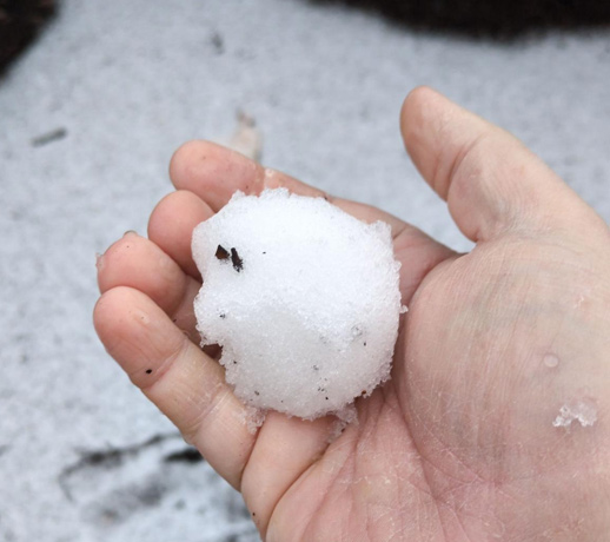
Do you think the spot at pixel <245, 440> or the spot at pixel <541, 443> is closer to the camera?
When the spot at pixel <245, 440> and the spot at pixel <541, 443> are compared by distance to the camera, the closer is the spot at pixel <541, 443>.
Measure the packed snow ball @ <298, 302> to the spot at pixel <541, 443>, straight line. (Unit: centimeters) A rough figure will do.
The straight-line distance between the packed snow ball @ <298, 302> and the spot at pixel <541, 443> is 6 cm.
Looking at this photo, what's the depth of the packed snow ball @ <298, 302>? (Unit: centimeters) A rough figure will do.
The packed snow ball @ <298, 302> appears at a camera distance of 22 cm.
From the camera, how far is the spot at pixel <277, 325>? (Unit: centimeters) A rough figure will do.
Seen from the camera, the spot at pixel <277, 325> lies at a depth of 22 cm.
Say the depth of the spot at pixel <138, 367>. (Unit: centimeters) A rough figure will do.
The depth of the spot at pixel <138, 367> is 22 cm.
